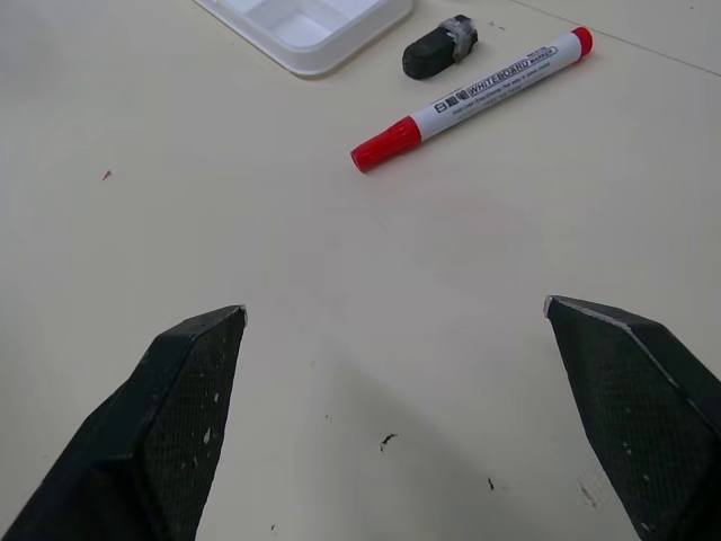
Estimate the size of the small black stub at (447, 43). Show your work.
Real span ≈ 4.2 cm
Opposite edges: (405, 73), (473, 25)
Span in the image = √((473 - 405)² + (73 - 25)²) = 83 px
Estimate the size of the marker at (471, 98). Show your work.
Real span ≈ 13.2 cm
Opposite edges: (354, 161), (592, 35)
Span in the image = √((592 - 354)² + (161 - 35)²) = 269 px
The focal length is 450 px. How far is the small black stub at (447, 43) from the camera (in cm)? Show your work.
Distance from the camera = focal length · real span / span in the image = 450 · 4.2 / 83 = 22.8 cm
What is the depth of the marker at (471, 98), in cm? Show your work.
Distance from the camera = focal length · real span / span in the image = 450 · 13.2 / 269 = 22.1 cm
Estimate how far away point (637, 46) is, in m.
0.219
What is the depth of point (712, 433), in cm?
5.8
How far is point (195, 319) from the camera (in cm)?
9.0
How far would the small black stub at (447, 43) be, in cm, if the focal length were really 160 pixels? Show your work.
Distance from the camera = focal length · real span / span in the image = 160 · 4.2 / 83 = 8.1 cm
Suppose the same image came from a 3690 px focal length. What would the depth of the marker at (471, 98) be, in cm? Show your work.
Distance from the camera = focal length · real span / span in the image = 3690 · 13.2 / 269 = 181.1 cm
